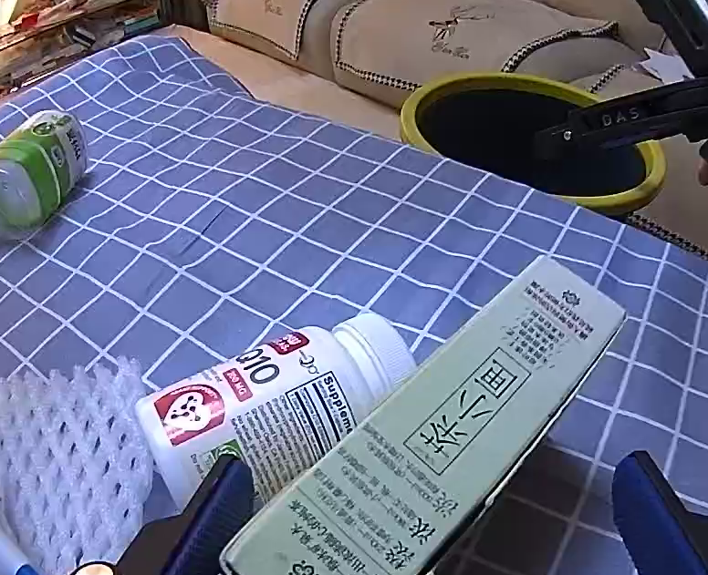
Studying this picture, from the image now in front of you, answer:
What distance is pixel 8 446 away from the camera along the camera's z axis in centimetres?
16.9

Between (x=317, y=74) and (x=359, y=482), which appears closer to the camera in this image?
(x=359, y=482)

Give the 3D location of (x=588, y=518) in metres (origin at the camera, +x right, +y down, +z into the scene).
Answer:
(0.076, 0.077, 0.163)

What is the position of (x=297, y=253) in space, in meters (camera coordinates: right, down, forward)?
(-0.026, -0.016, 0.264)

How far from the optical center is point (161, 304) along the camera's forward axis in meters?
0.24

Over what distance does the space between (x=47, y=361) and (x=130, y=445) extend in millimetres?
83

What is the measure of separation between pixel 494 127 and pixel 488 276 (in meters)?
0.35

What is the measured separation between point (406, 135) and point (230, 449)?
0.34m

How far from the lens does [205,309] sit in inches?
9.41

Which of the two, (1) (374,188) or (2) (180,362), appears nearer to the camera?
(2) (180,362)

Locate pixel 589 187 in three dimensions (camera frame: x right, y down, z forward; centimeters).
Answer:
(23.5, -10.4, 52.6)

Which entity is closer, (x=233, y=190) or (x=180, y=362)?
(x=180, y=362)

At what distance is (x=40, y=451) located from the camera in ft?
0.55

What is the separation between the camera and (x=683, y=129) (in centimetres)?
25.1

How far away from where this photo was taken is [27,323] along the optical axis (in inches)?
9.27

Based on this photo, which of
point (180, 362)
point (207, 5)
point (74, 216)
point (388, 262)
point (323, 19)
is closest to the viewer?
point (180, 362)

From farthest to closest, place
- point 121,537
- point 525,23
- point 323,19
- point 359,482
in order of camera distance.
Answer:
point 323,19, point 525,23, point 121,537, point 359,482

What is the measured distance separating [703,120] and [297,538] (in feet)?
0.90

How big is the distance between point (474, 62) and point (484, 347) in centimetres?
121.2

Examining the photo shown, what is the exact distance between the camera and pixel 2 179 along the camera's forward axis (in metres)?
0.26

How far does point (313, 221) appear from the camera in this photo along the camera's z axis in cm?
28.2

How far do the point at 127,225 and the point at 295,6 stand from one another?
1.56m

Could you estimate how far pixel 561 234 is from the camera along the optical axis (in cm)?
27.5
